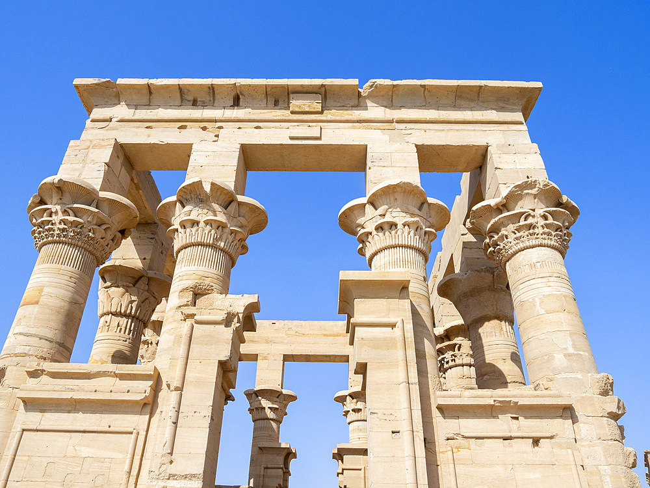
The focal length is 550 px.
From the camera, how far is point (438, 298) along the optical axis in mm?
17297

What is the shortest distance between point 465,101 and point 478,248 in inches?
149

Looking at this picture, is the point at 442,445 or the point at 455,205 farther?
the point at 455,205

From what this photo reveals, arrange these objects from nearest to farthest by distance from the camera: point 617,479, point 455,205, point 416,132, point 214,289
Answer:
point 617,479, point 214,289, point 416,132, point 455,205

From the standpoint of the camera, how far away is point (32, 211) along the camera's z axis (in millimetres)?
11133

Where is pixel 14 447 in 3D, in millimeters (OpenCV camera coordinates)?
(-4677, 3071, 8258)

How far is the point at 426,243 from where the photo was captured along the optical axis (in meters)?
10.8

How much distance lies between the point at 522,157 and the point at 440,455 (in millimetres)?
6998

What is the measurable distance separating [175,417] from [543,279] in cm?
683

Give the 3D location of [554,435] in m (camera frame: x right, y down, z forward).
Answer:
(3.50, 2.92, 8.35)

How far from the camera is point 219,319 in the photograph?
8.95 metres

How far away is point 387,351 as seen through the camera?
8.50 metres

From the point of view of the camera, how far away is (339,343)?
18.5m

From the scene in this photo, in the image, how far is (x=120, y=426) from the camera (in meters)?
8.52

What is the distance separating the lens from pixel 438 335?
51.8 ft

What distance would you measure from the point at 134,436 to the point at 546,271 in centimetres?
765

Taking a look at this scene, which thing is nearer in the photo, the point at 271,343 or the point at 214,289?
the point at 214,289

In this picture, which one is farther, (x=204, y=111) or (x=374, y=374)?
(x=204, y=111)

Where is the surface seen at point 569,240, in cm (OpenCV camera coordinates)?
(481, -7, 1080)

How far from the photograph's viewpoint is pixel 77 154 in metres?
12.4

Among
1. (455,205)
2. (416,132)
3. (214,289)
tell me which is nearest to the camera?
(214,289)

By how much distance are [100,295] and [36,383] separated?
6.27 meters

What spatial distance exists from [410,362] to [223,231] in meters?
4.61
